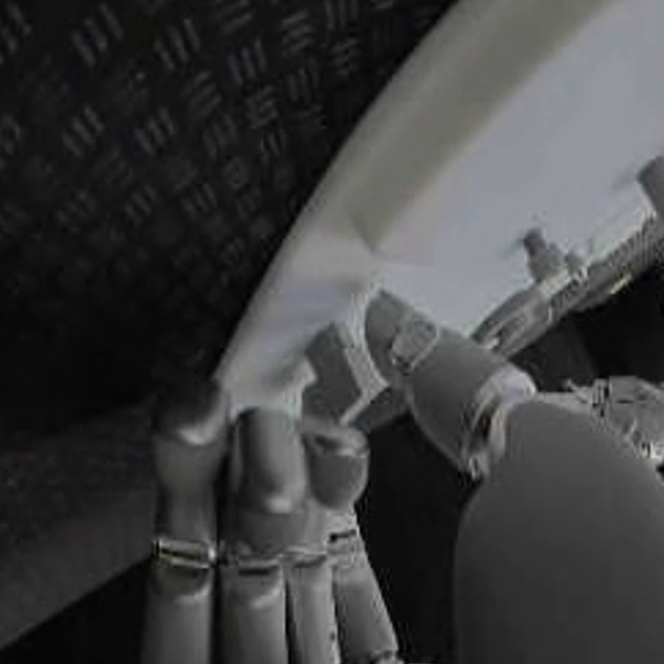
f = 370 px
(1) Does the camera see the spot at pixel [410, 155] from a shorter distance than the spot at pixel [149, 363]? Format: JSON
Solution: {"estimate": true}
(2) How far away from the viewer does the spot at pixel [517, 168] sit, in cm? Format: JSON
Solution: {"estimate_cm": 8.1}
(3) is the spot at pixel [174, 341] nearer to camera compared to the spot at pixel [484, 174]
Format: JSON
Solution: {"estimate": false}
